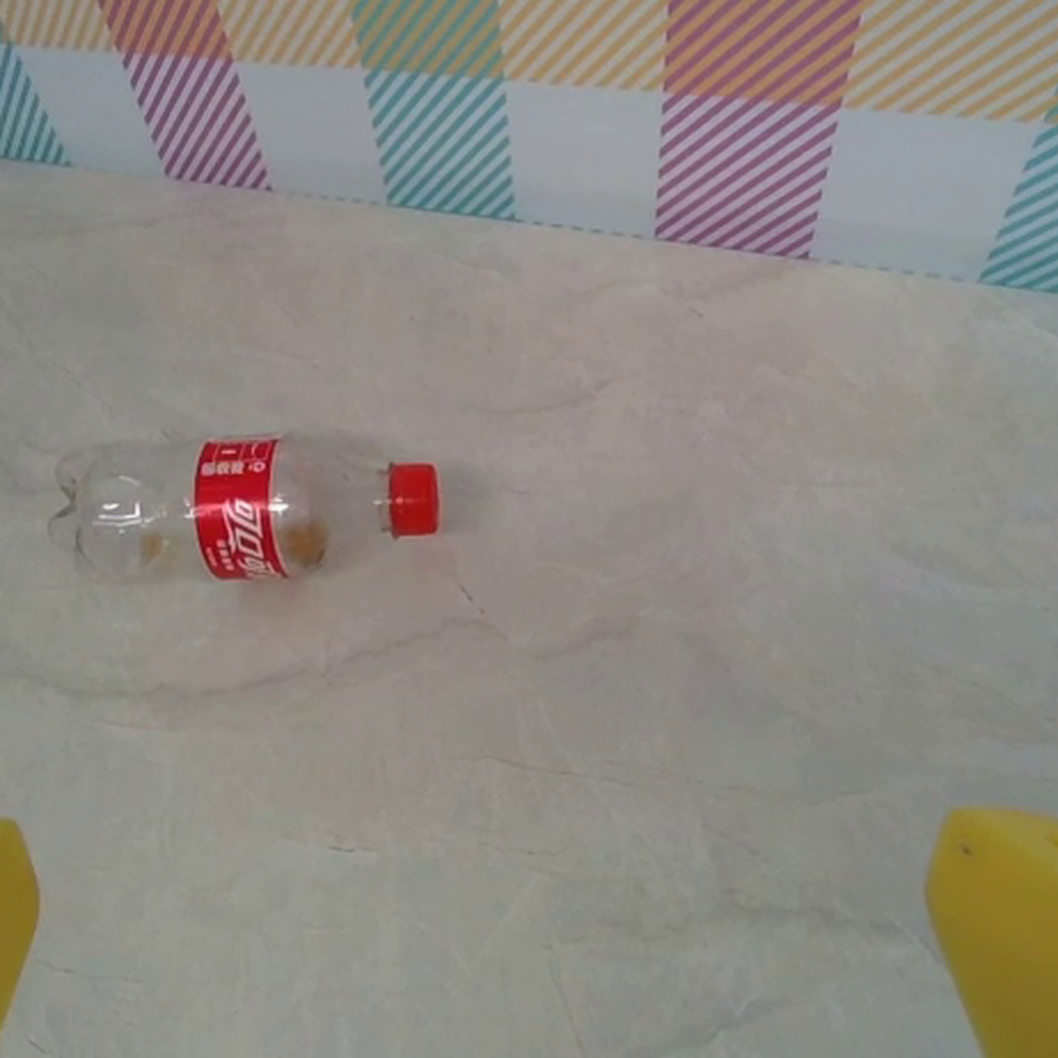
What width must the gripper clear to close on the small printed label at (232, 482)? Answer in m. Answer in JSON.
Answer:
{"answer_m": 0.030}
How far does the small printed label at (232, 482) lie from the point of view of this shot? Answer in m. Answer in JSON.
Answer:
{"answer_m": 0.356}
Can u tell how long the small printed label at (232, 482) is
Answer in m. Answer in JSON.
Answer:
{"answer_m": 0.057}
